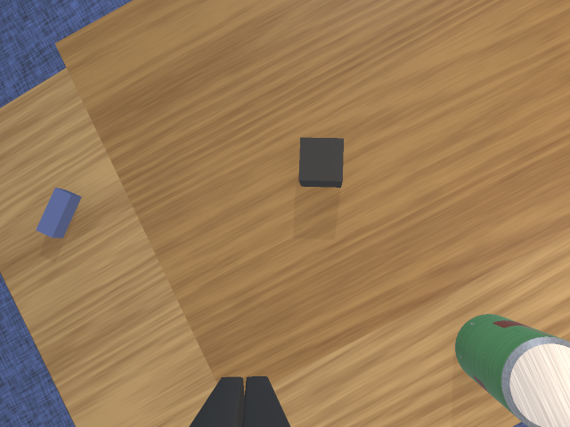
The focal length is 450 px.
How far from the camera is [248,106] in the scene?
18.56 inches

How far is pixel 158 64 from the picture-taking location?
484 millimetres

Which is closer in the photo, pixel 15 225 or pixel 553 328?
pixel 553 328

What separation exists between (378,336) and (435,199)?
0.15 meters

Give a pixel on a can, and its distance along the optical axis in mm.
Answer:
(518, 368), 312 mm

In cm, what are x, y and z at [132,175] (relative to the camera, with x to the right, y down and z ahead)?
(-16.3, -4.0, 47.6)

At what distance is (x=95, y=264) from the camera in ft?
1.55

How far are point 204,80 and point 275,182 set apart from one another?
0.446 feet

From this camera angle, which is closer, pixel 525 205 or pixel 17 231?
pixel 525 205

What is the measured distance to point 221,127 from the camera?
1.549 ft

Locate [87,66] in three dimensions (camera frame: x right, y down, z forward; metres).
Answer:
(-0.217, -0.162, 0.491)

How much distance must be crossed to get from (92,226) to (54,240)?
0.144 feet

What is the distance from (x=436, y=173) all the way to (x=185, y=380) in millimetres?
330

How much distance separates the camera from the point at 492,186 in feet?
1.45

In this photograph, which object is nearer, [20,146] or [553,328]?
[553,328]

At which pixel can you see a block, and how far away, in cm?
(321,162), 41.8 cm

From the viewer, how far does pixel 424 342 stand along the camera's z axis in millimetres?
436

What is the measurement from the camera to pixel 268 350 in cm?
44.8

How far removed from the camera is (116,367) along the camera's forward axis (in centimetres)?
46.1
